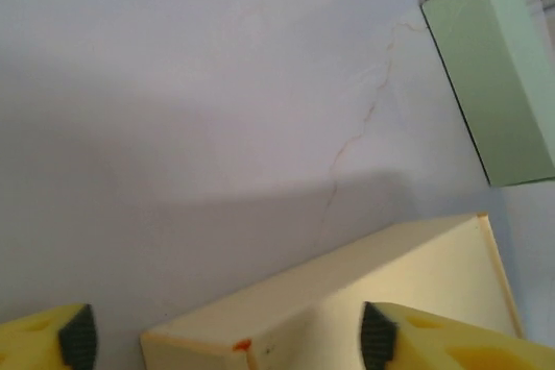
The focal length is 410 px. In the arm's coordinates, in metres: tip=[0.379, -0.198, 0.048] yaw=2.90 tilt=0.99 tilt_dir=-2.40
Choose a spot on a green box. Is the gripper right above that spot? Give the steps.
Green box: at (496, 57)
Spot straight below the gripper: (226, 323)
Error right in the image ≈ 0.234 m
Error up in the image ≈ 0.163 m
Image right, in the arm's axes = (cos(yaw), sin(yaw)) = (cos(2.90), sin(2.90)) = (-0.971, 0.239)
Image up, in the arm's axes = (-sin(yaw), cos(yaw)) = (-0.239, -0.971)
Move = error right × image right + error up × image up = 0.234 × (-0.971, 0.239) + 0.163 × (-0.239, -0.971) = (-0.266, -0.102) m
Target = tip + move = (0.379, -0.198) + (-0.266, -0.102) = (0.113, -0.300) m
Length of the move = √((-0.266)² + (-0.102)²) = 0.285 m
Lined up (within 0.02 m)? 0.285 ≥ 0.02, so no
